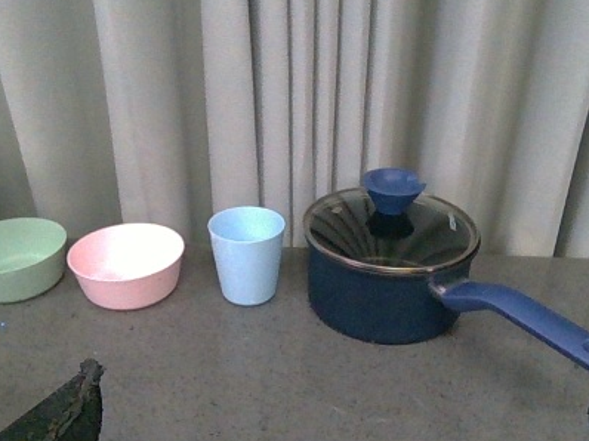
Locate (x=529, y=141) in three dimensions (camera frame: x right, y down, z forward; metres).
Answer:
(0.259, -0.087, 0.657)

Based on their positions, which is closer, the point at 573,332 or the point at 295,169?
the point at 573,332

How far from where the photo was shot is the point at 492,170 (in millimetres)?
697

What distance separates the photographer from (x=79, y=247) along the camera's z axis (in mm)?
622

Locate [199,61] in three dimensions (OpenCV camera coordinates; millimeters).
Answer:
(-100, -166, 629)

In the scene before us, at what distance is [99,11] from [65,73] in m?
0.10

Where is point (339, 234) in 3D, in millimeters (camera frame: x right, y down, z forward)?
(43, 14, 564)

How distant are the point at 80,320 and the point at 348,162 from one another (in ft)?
1.07

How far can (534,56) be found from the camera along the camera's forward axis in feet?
2.05

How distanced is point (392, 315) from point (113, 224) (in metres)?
0.39

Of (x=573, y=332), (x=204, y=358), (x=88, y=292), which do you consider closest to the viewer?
(x=573, y=332)

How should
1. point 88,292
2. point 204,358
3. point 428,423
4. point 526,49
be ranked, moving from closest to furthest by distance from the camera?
point 428,423 < point 204,358 < point 88,292 < point 526,49

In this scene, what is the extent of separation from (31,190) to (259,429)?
41.6 centimetres

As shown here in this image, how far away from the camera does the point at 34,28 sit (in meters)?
0.61

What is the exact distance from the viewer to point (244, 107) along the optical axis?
0.63 meters

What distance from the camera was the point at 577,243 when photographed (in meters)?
0.70

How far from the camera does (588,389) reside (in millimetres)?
496

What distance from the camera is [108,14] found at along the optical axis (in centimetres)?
57.6

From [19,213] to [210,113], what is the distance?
0.29m

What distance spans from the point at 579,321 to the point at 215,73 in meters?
0.45

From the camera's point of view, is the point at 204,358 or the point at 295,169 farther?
the point at 295,169

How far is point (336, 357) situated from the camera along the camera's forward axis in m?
0.53

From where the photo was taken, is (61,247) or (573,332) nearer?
(573,332)
